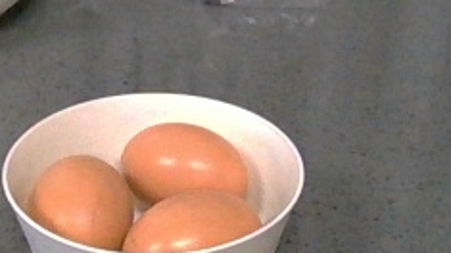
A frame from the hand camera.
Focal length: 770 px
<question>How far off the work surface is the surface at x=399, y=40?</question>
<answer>0.000 metres.</answer>
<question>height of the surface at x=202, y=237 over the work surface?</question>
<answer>0.041 metres.</answer>
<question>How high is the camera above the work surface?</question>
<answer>0.210 metres.</answer>
